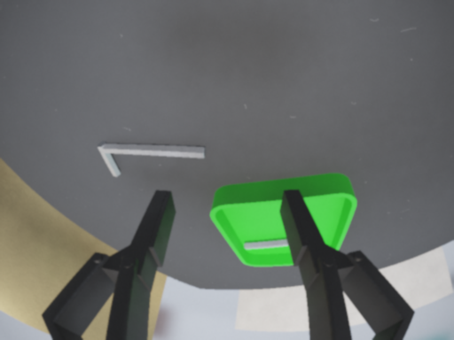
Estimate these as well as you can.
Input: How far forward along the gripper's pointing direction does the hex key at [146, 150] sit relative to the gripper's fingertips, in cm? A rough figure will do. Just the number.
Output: 2
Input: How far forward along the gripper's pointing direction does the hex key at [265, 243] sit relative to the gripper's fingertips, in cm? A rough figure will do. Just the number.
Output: 3
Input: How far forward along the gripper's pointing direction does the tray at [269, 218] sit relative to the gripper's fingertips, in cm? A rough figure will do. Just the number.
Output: 3
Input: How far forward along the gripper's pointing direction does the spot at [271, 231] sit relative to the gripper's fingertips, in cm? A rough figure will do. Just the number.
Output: 4
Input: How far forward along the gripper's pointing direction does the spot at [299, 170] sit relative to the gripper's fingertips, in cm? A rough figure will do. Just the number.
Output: 2
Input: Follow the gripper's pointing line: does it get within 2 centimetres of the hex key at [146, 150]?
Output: no
